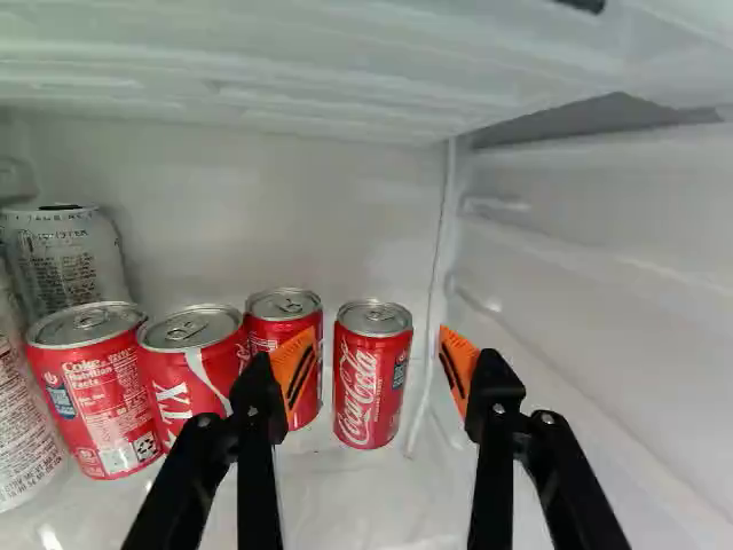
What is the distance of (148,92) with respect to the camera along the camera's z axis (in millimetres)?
126

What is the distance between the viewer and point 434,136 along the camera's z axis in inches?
8.03

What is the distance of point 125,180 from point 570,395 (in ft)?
1.197

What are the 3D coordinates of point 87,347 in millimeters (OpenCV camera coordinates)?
(-153, 33, 140)

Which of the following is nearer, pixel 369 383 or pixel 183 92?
pixel 183 92

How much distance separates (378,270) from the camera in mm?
296

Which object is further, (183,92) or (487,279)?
(487,279)

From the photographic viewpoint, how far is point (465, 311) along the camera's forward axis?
286 millimetres

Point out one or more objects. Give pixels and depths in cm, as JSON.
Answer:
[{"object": "shelf", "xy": [344, 493], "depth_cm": 33.2}]

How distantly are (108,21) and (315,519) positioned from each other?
0.409 m

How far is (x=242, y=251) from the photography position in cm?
25.7

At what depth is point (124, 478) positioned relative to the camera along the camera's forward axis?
171 mm

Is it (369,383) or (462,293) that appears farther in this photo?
(462,293)

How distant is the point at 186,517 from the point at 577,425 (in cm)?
20.3

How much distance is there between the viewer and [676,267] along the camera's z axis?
0.384ft

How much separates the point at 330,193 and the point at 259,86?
146 mm

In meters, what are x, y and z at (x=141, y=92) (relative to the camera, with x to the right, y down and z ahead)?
(-0.114, -0.094, 0.127)

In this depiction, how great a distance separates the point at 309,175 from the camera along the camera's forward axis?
0.249m
